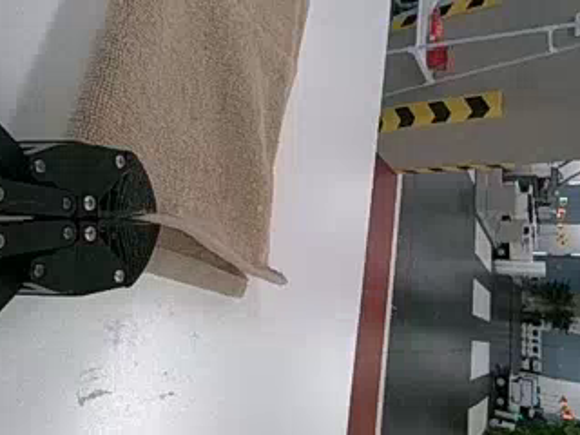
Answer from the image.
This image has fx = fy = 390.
The spot at (423, 348) — depth (metres)? 3.69 m
Is the spot at (33, 332) less than 0.3 m out from the lens? Yes
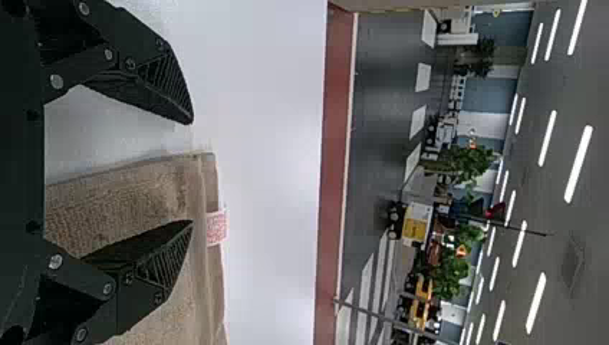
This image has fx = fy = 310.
The spot at (356, 236) — depth (metres)? 3.89 m
Is the spot at (204, 132) less than 0.1 m out from the lens? No
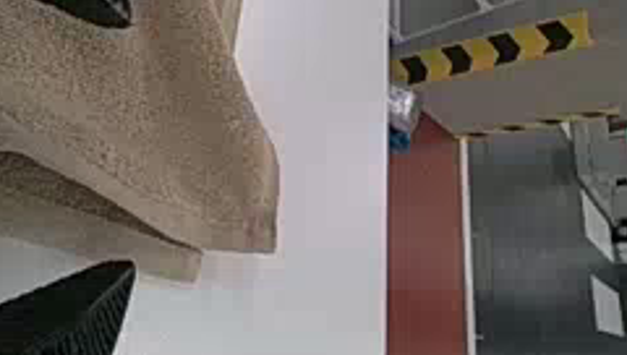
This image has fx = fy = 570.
The spot at (565, 97) — depth (metres)? 2.38 m
Is the spot at (160, 317) less than 0.16 m out from the lens? No
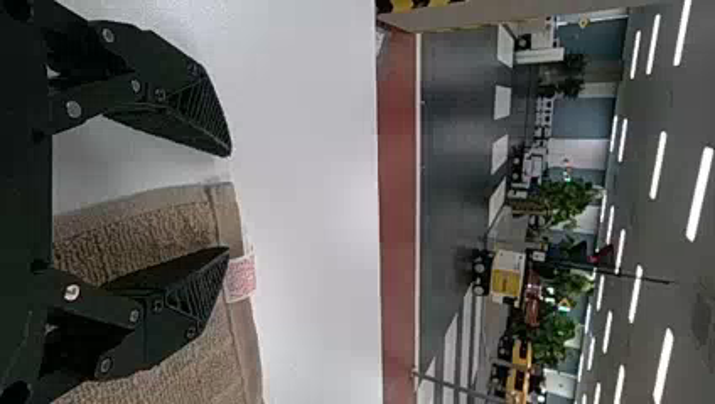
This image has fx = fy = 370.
The spot at (682, 36) — depth (metres)? 6.22 m
Is the spot at (397, 111) less than 1 m out from the lens? No
